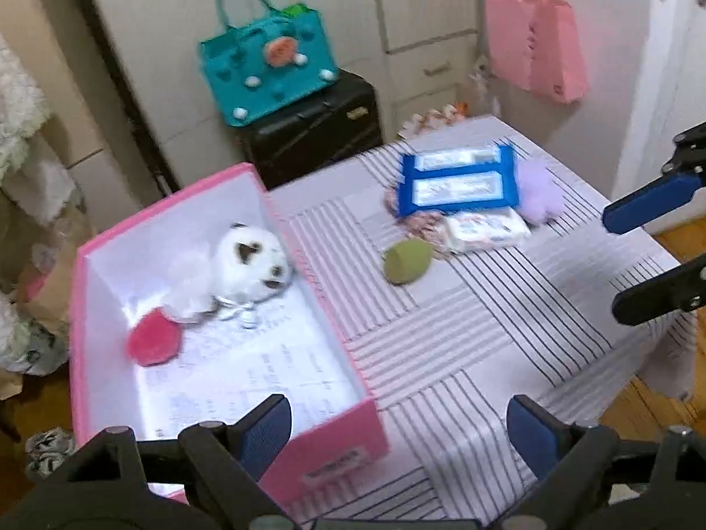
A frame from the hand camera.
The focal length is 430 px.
From the viewpoint of someone facing the lens, which side is the white plush toy on when compared to the blue packet @ (455, 180), right or left?
A. right B. left

A

If a robot mixed up left and right and fetched what it thought was the right one of the white plush toy and the blue packet @ (455, 180) in this image, which would it bring, the white plush toy or the blue packet @ (455, 180)?
A. the blue packet B. the white plush toy

B

Which side of the photo is the pink box @ (122, 268) on, right or left?
A. right B. left

B

